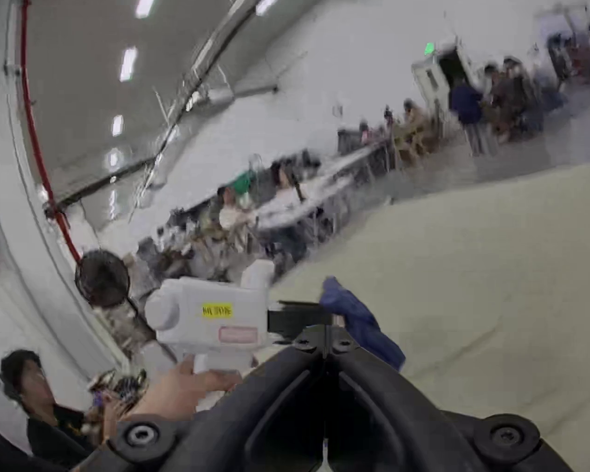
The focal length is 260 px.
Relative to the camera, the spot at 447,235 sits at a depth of 3.3 feet.
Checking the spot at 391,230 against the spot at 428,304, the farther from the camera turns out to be the spot at 391,230.
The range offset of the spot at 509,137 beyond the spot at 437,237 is 6.5 feet.
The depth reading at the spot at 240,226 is 9.7 feet.
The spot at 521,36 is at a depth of 10.1 feet.
